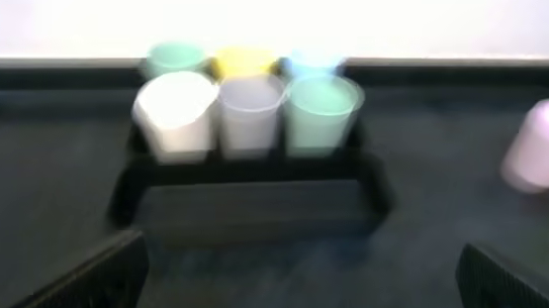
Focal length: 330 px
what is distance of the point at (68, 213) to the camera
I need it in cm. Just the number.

32.8

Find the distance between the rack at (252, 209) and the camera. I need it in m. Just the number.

0.341

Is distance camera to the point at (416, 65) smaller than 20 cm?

no

